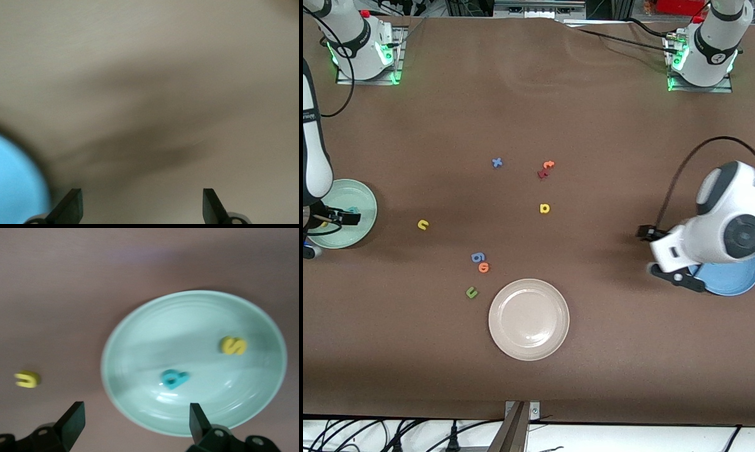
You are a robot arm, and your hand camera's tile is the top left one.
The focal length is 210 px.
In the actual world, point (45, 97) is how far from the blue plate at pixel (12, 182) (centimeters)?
About 10.8 centimeters
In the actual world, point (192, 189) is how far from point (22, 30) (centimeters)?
About 27.2 centimeters
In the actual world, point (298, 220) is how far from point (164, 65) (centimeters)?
About 33.4 centimeters
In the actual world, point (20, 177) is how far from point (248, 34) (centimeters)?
About 30.9 centimeters
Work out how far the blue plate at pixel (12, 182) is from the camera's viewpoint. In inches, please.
About 9.4 inches
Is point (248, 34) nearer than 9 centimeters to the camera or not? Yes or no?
No
